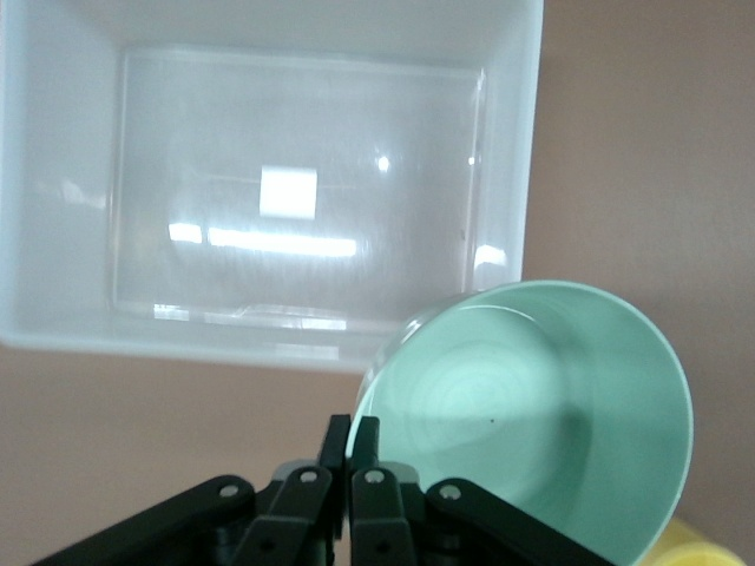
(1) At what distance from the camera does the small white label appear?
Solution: Approximately 14.6 in.
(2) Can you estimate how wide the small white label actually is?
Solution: Approximately 1.7 in.
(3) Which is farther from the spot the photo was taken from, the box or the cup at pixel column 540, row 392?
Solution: The box.
